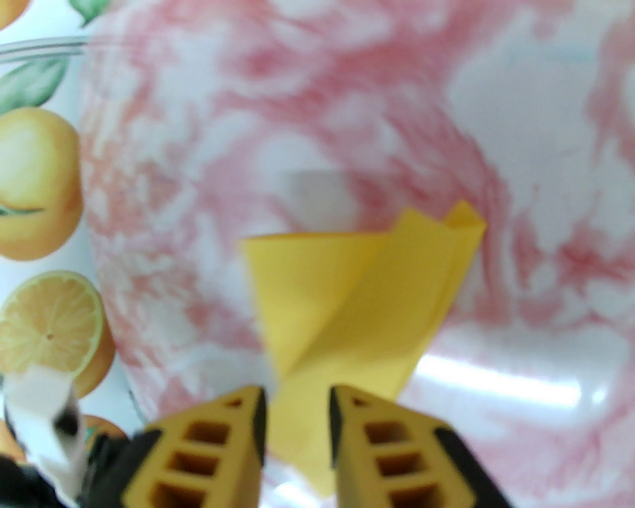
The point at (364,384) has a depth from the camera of 0.126 m.
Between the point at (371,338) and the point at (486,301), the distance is 0.045 m.
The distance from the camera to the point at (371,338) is 0.117 m.
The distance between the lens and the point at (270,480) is 0.227 m.
